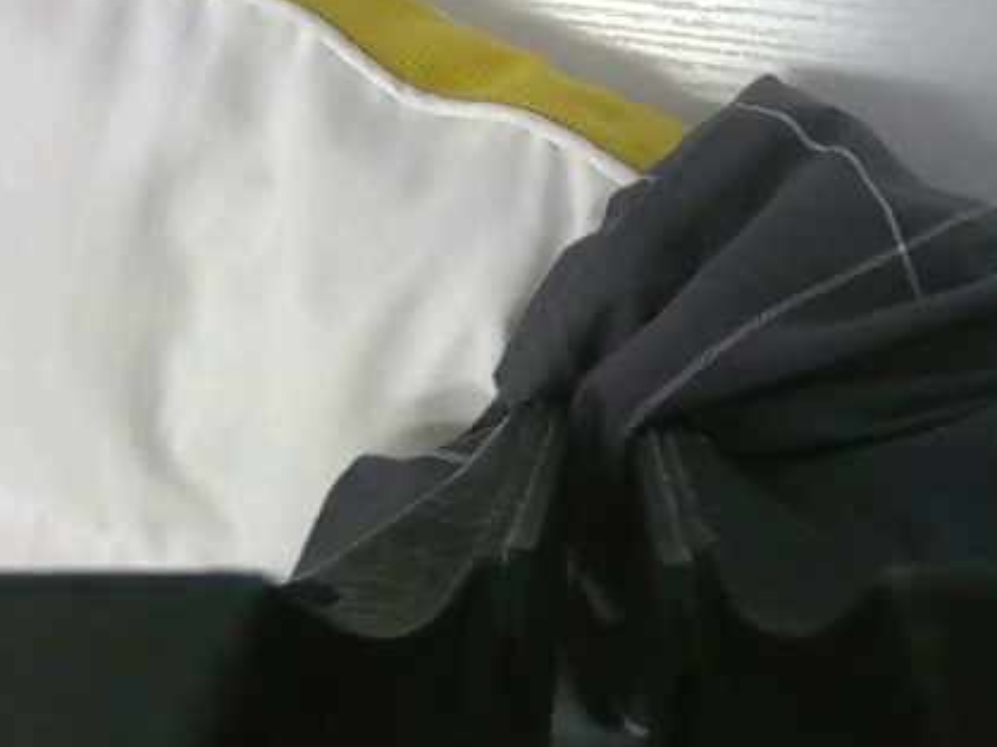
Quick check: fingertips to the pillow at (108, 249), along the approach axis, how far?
~2 in
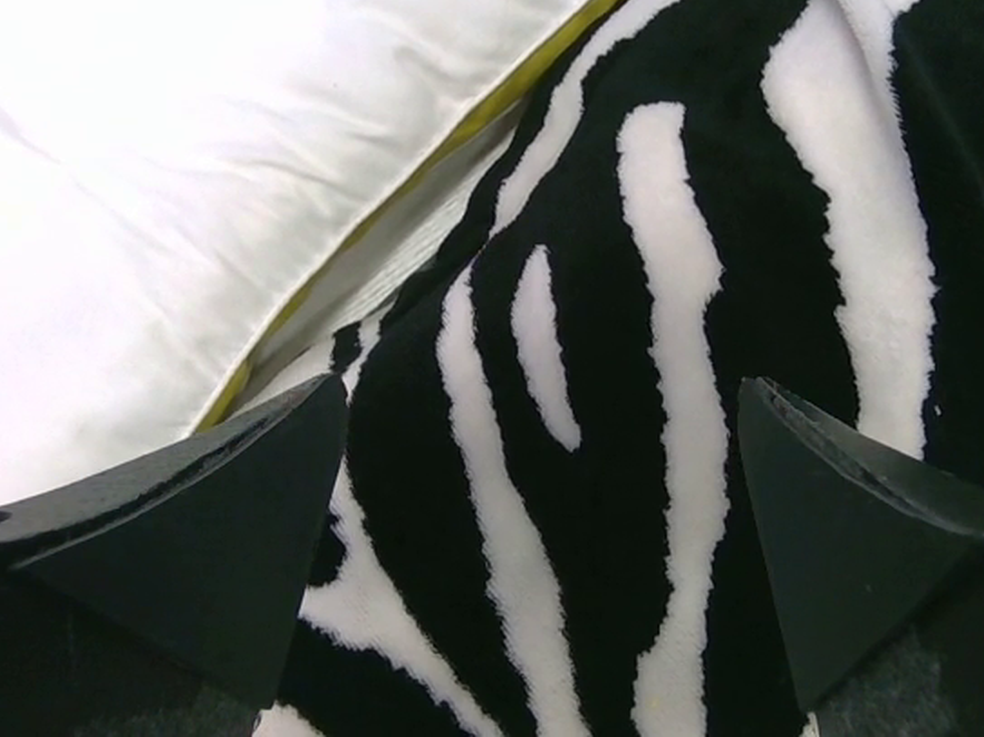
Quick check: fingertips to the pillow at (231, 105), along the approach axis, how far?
~6 in
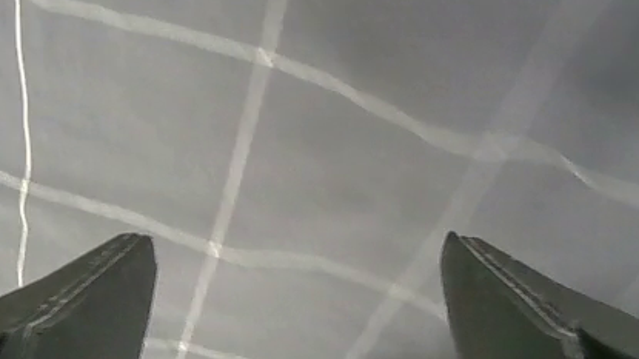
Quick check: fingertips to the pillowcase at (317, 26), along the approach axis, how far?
~3 in
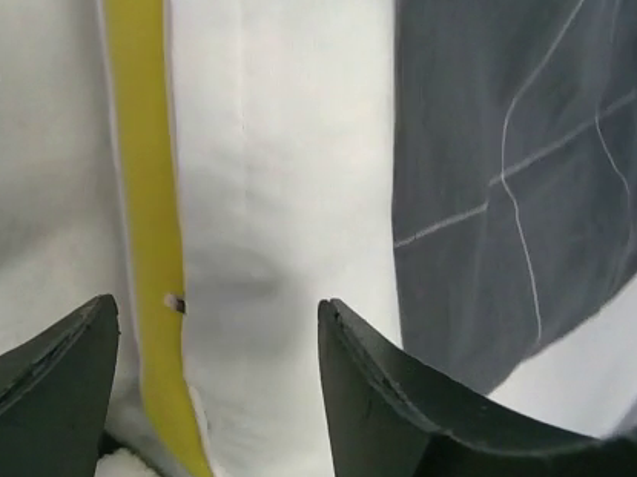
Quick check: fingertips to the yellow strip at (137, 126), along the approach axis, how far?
~2 in
